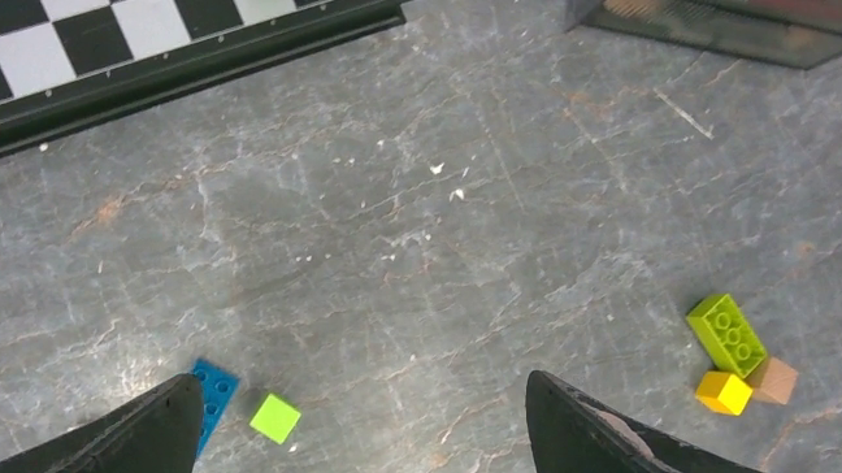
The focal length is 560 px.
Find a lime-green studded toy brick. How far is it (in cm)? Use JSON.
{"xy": [717, 321], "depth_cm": 44.8}
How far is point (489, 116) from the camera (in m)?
0.43
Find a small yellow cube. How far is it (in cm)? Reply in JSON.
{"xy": [725, 393], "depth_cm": 44.3}
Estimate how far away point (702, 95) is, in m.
0.48
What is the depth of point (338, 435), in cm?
39.6
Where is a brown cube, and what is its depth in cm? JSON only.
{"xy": [771, 380], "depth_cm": 44.9}
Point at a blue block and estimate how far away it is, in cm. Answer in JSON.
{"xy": [216, 380], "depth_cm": 36.7}
